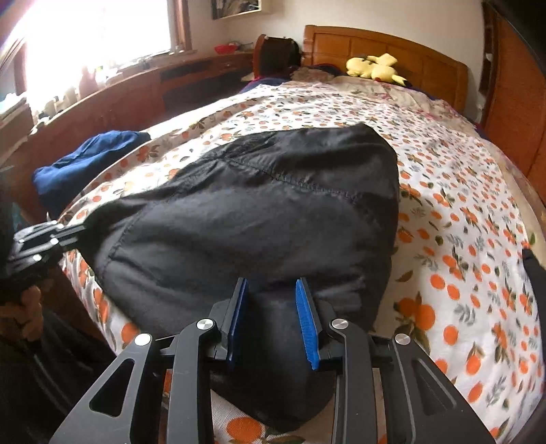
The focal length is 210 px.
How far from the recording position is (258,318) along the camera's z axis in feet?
0.375

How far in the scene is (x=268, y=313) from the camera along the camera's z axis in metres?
0.117

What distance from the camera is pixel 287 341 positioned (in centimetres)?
10.5

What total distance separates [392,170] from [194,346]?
0.245 m

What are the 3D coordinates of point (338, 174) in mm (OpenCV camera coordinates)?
(64, -56, 192)

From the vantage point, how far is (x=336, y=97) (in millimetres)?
773

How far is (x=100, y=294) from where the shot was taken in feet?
0.567

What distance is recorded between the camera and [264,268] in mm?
134

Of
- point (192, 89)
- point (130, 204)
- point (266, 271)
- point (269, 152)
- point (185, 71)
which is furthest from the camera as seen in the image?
point (192, 89)

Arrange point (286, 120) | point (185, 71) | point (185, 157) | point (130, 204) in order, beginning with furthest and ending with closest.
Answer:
1. point (185, 71)
2. point (286, 120)
3. point (185, 157)
4. point (130, 204)

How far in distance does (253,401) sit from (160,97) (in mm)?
1428

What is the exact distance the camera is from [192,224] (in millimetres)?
147

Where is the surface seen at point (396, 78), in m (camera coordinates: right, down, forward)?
(0.877, -1.099, 0.995)

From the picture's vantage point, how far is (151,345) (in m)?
0.058

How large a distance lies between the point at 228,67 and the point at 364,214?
5.912ft

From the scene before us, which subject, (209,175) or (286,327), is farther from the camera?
(209,175)

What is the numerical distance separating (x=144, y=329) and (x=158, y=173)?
0.329 m

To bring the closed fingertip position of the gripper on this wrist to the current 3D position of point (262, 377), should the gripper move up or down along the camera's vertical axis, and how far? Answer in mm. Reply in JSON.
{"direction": "down", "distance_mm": 42}

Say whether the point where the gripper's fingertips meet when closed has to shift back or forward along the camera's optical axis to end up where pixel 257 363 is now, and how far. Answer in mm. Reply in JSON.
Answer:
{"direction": "back", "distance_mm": 31}

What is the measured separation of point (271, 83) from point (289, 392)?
1331 millimetres

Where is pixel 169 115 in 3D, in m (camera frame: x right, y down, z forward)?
(-0.662, -0.743, 1.064)

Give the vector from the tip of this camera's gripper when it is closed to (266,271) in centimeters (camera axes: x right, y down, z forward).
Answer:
(-0.5, -1.1, 0.4)

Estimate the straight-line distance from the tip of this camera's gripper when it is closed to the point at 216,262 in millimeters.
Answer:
43

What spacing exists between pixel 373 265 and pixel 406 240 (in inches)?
4.88

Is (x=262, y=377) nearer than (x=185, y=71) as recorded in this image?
Yes

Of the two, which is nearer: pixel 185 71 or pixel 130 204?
pixel 130 204

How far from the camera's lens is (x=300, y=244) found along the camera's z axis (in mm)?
143
